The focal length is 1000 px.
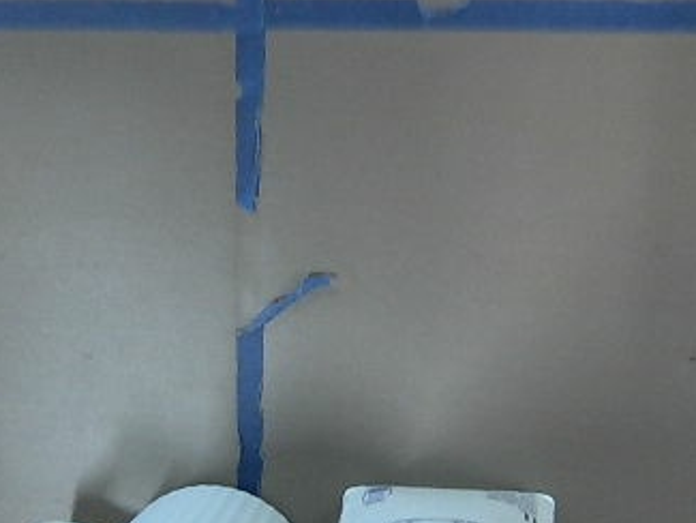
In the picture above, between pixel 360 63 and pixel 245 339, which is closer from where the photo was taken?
pixel 360 63

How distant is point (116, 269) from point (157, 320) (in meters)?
0.023

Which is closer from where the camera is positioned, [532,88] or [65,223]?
[532,88]

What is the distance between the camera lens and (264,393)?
354 millimetres

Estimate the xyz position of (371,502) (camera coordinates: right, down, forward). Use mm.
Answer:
(8, 82, 336)

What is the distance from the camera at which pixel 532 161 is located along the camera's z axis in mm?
328

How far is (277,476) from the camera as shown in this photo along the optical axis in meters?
0.359

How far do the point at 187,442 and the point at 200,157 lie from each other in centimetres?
10.4

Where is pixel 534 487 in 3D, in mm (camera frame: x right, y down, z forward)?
(66, 80, 347)

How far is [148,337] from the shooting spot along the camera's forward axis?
35.6cm

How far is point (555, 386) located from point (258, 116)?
0.446 ft

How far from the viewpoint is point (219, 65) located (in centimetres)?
33.6

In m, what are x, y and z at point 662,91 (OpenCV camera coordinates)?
(0.098, -0.053, 0.320)

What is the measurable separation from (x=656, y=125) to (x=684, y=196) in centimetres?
2.4

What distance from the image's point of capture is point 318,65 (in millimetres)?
332

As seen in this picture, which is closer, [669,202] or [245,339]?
[669,202]

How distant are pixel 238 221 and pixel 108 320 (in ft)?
0.200

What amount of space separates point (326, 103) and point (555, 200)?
0.081 meters

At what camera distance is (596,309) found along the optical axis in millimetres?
334

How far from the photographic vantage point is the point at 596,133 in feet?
1.065

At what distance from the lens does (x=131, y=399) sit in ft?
1.184
